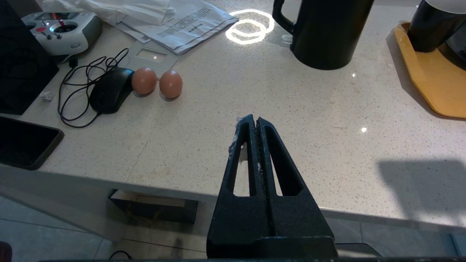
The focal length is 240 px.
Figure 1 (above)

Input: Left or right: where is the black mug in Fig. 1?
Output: right
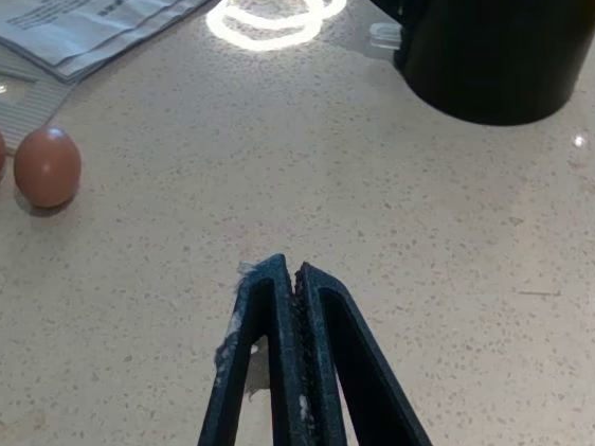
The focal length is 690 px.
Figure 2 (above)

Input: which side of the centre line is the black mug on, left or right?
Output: right
